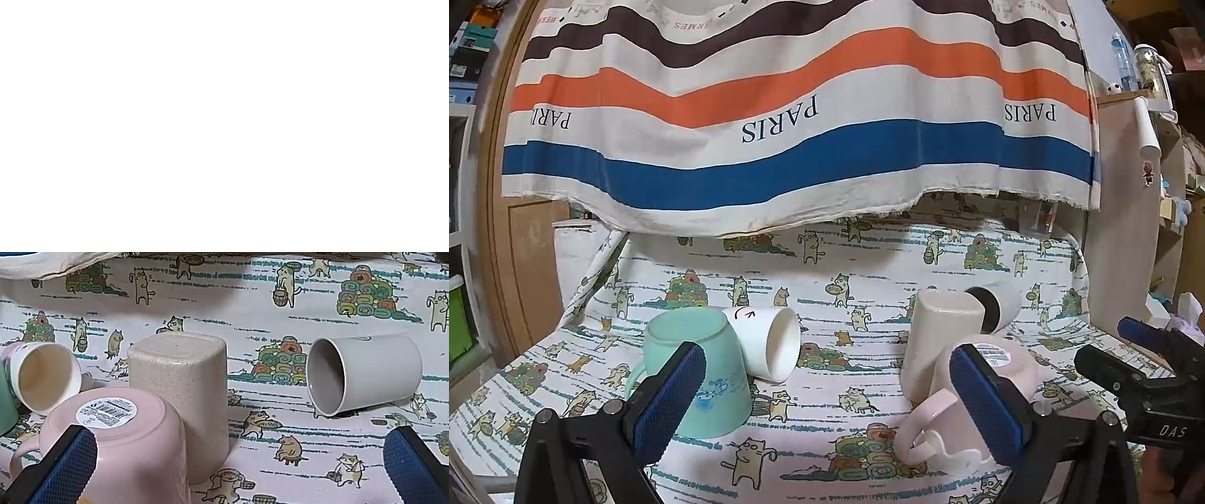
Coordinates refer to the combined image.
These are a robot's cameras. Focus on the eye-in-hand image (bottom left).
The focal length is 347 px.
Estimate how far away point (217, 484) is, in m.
0.248
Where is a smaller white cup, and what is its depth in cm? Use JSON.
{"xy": [44, 379], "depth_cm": 34.3}
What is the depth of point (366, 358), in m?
0.323
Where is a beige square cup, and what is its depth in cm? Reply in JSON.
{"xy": [182, 398], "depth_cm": 22.8}
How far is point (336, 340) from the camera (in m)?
0.336
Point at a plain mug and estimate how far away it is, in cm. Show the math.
Position in the image: (366, 374)
Edge pixels: (362, 336), (366, 408)
Size in the image = √((366 − 362)² + (408 − 336)²) = 72 px
True size ≈ 7.2 cm
Depth = focal length × true size ÷ size in the image = 347 × 7.2 ÷ 72 = 34.7 cm
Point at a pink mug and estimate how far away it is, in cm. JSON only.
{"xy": [123, 472], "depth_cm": 14.3}
